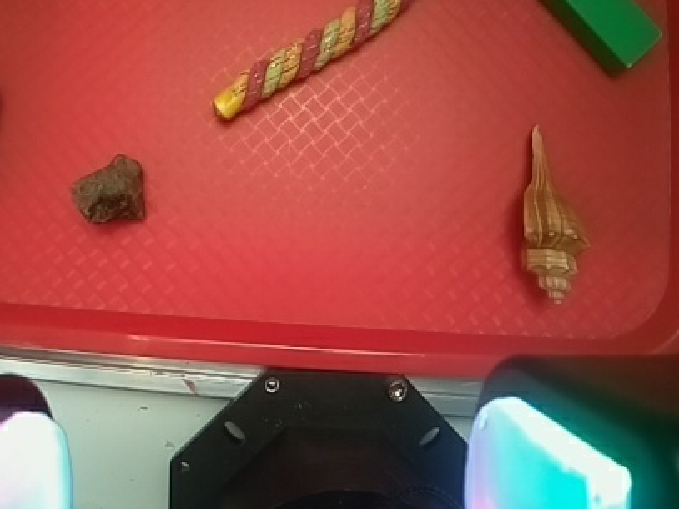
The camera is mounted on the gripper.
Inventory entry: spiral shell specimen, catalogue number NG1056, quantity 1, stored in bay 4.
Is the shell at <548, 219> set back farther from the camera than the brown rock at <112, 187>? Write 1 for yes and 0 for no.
1
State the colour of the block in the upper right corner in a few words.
Bright green
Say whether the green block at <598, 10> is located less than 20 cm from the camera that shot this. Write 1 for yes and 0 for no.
0
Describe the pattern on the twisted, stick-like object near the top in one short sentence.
It has spiral stripes in several colours.
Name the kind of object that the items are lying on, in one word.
Tray
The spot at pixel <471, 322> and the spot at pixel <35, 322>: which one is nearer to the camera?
Pretty sure it's the spot at pixel <35, 322>.
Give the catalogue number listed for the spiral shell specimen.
NG1056
